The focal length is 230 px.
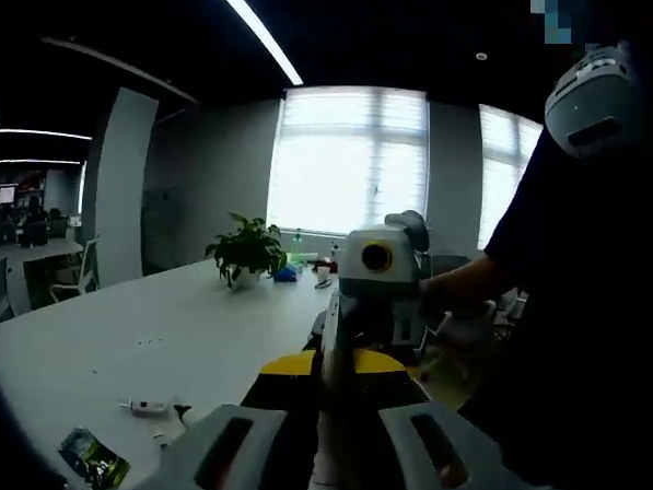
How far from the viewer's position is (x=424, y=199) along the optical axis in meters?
2.290

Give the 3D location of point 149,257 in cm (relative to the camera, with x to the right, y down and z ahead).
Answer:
(-301.2, 21.5, 308.8)

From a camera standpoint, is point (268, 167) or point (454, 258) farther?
point (268, 167)

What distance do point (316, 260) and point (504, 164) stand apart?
95.61 inches

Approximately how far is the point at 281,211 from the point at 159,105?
291.3 cm

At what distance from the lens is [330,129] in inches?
95.21

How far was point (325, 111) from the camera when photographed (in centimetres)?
240.1

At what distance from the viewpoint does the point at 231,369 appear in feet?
1.629

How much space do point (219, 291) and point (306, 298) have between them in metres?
0.428

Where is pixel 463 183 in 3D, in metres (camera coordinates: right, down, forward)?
(1.490, -0.675, 2.148)

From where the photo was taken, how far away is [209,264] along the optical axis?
4.827ft

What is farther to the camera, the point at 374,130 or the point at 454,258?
the point at 374,130

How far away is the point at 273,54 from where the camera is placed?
1514 millimetres

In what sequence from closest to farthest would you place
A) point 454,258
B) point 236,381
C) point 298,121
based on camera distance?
1. point 236,381
2. point 454,258
3. point 298,121

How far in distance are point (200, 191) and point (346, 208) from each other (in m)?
1.987

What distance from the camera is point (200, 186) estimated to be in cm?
277.9

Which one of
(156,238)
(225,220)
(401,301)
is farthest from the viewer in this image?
(156,238)

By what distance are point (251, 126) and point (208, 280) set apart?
87.86 inches

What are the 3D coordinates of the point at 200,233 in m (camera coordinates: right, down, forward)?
(-1.723, -0.156, 2.841)

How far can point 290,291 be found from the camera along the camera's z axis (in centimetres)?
114.9

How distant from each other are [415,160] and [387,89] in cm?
91.7

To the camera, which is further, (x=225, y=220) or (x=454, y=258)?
(x=225, y=220)

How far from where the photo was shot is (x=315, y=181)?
2526 millimetres
